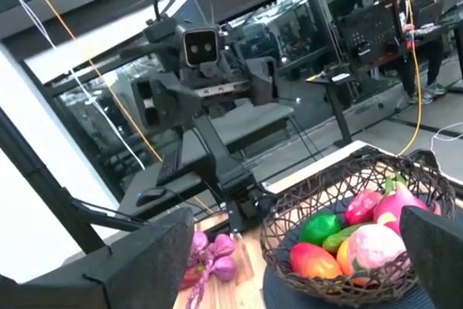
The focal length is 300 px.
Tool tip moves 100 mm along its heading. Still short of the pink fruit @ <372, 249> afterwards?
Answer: Yes
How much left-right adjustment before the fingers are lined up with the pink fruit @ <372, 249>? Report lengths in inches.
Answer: right by 4.4
